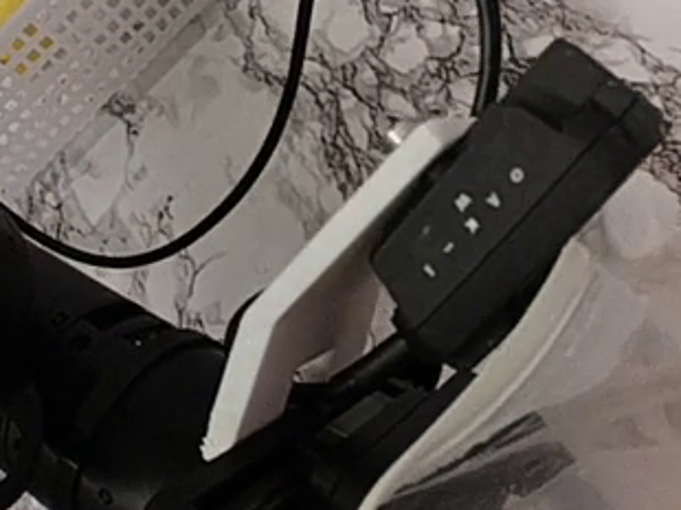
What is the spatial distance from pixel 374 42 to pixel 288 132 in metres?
0.06

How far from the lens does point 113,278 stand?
1.287ft

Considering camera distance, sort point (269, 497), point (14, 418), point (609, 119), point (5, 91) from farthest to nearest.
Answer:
point (5, 91)
point (14, 418)
point (269, 497)
point (609, 119)

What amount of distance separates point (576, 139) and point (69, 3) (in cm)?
34.6

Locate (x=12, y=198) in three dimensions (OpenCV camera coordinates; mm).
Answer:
(-213, -33, 460)

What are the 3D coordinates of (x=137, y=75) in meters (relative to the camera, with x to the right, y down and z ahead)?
(-0.129, -0.112, 0.459)

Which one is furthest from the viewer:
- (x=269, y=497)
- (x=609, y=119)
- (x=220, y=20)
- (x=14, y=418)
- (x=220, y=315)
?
(x=220, y=20)

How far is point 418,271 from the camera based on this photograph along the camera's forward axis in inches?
4.59

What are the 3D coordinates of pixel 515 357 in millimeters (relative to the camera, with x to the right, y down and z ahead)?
(25, 15, 107)

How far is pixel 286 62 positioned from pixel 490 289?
310 mm

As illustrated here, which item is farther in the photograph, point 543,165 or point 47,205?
point 47,205

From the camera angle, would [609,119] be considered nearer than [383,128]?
Yes

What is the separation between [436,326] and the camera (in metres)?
0.12

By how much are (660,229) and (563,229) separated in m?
0.18

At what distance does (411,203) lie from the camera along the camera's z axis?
0.384 ft

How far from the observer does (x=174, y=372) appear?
0.513 feet

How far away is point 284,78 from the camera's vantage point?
395 mm

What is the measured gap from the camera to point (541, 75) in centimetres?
10.6

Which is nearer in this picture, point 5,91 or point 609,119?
point 609,119

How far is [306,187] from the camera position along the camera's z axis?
0.36 meters

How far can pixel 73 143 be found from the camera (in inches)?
18.15
